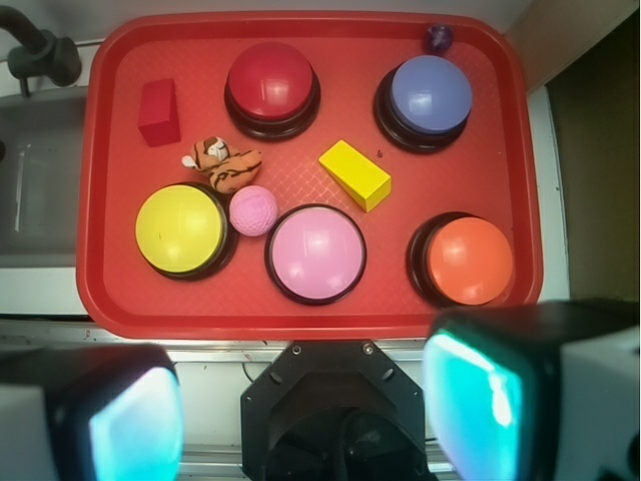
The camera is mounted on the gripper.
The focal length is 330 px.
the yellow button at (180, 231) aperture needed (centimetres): 7.3
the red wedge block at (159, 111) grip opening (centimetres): 3.2
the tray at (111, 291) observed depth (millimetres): 283
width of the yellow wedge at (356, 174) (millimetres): 32
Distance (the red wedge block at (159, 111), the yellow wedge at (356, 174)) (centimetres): 17.9
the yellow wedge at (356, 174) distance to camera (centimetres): 28.5
